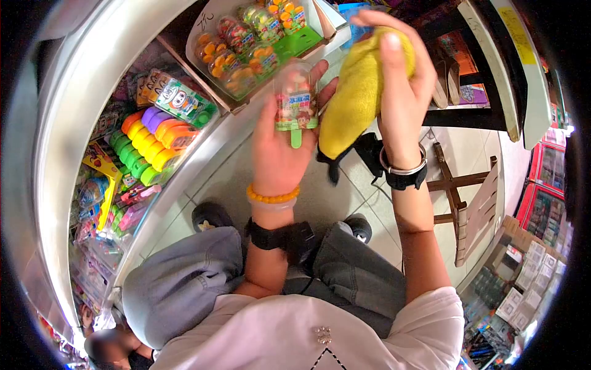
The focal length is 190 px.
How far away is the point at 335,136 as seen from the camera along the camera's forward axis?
194 millimetres

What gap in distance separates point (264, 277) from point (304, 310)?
0.10 m

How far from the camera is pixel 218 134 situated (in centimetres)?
36.3

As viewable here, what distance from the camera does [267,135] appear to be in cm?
18.3

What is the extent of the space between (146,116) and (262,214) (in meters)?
0.27

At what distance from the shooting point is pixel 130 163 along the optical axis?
0.26 metres

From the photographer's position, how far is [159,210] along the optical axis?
1.278 feet

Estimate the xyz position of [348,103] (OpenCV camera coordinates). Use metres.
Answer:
(0.052, -0.070, 0.155)

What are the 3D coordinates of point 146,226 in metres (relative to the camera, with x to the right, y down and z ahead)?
(-0.380, 0.122, 0.381)

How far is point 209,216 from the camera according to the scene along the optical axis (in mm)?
507

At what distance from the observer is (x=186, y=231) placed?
21.63 inches

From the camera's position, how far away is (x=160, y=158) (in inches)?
10.42

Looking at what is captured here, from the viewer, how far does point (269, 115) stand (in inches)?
6.85

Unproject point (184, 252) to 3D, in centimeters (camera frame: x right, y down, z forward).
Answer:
(-19.1, 13.0, 28.4)
